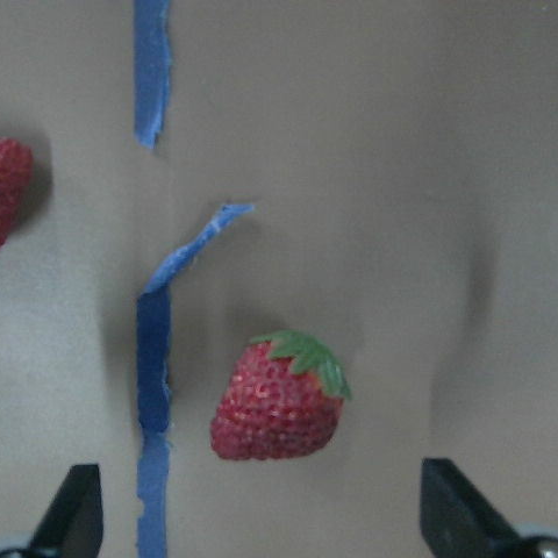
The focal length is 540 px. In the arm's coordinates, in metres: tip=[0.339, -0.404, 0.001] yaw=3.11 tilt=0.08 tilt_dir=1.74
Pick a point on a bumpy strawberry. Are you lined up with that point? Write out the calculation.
Bumpy strawberry: pixel (278, 412)
Where the gripper would land: (255, 462)
Offset right in the image ≈ 0.004 m
Offset up in the image ≈ 0.030 m
Image right, in the arm's axes = (cos(yaw), sin(yaw)) = (cos(3.11), sin(3.11)) = (-1.000, 0.032)
Image up, in the arm's axes = (-sin(yaw), cos(yaw)) = (-0.032, -1.000)
Move = offset right × image right + offset up × image up = 0.004 × (-1.000, 0.032) + 0.030 × (-0.032, -1.000) = (-0.005, -0.030) m
Target = tip + move = (0.339, -0.404) + (-0.005, -0.030) = (0.334, -0.434) m
Distance to move = √((-0.005)² + (-0.030)²) = 0.030 m
Lined up (within 0.02 m)? 0.030 ≥ 0.02, so no
